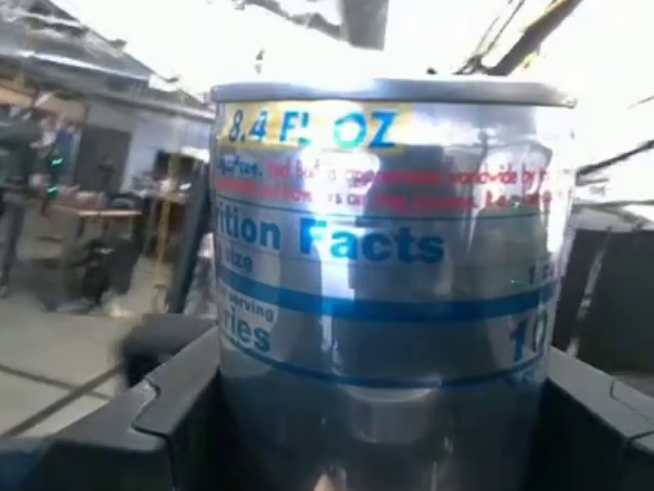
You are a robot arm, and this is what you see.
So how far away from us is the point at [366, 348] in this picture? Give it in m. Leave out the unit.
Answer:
0.06
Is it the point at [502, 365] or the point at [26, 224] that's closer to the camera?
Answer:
point at [502, 365]
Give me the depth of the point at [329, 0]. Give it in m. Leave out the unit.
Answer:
3.23
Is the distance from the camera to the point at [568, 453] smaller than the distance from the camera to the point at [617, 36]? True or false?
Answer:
true
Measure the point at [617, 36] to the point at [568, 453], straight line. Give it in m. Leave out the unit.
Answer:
3.42
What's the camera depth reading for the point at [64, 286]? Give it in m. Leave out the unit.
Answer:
4.43
